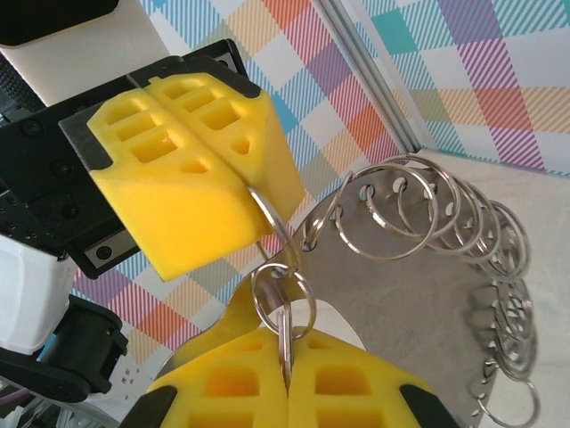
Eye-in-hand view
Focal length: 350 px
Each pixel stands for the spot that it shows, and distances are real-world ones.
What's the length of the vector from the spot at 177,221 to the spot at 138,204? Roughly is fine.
About 1 centimetre, straight-line.
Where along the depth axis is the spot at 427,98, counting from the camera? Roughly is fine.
That's 74 centimetres.
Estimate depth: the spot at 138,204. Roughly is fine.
Roughly 8 centimetres.
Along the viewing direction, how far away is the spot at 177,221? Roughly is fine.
About 8 centimetres.
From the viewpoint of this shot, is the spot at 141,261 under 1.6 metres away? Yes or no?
yes
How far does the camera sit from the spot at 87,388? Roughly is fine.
38 centimetres or so.
